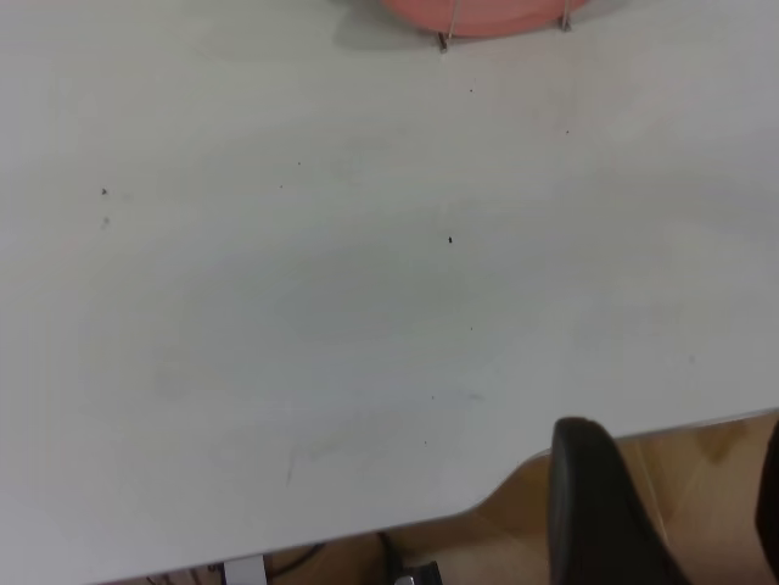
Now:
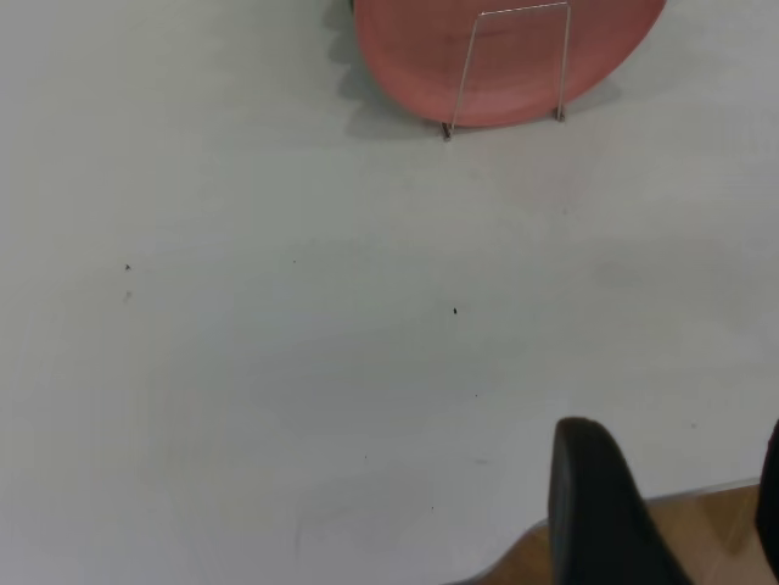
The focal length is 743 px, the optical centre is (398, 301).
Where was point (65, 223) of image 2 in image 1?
[37, 141]
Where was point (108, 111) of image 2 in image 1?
[79, 17]
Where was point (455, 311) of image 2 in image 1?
[451, 240]
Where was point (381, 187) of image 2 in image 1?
[373, 103]
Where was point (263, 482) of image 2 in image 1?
[254, 414]
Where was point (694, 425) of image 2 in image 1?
[693, 358]
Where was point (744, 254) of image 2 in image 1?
[753, 178]
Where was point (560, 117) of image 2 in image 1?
[565, 26]
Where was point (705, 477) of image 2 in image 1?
[702, 410]
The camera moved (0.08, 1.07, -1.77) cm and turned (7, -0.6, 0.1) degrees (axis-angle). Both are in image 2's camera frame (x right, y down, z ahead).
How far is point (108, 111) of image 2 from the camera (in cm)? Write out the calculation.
Match in image 1: (79, 17)
Lens distortion: small
Corrected for the turn = (79, 17) rotated by (-7, 0.6, -0.1) degrees = (100, 118)
Shift in x = 100 - 108 = -8 px, too small to triangulate
Depth ≈ 55.7 cm
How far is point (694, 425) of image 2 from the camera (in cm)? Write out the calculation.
Match in image 1: (693, 358)
Lens distortion: small
Corrected for the turn = (693, 358) rotated by (-7, 0.6, -0.1) degrees = (707, 451)
Shift in y = 451 - 425 = 26 px
Pixels from centre = 451 - 301 = 150 px
Depth = (focal length · move down - pixels from centre · move ahead) / shift = (743 · 1.07 - 150 · (-1.77)) / 26 = (795.01 - (-265.5)) / 26 = 1060.51 / 26 = 40.8 cm
